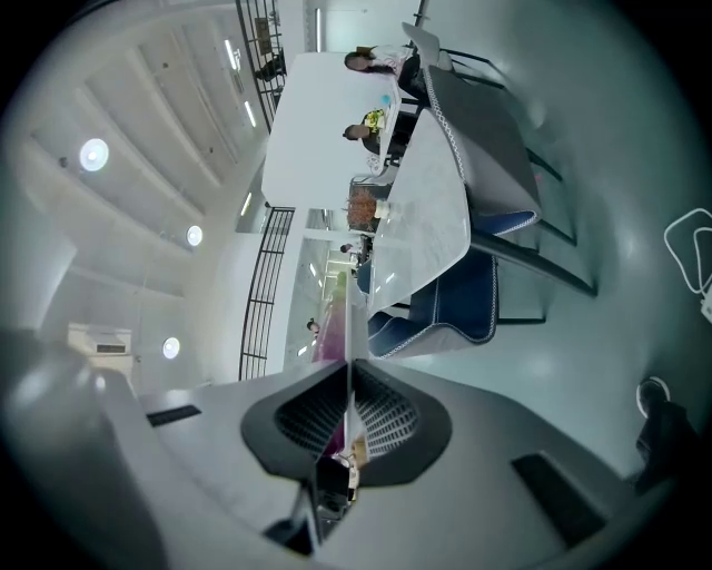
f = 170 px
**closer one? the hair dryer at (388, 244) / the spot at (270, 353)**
I can't tell, because I don't see any hair dryer.

**Does this frame include the navy chair?**
yes

**please estimate depth for the table at (428, 224)**
0.42 m

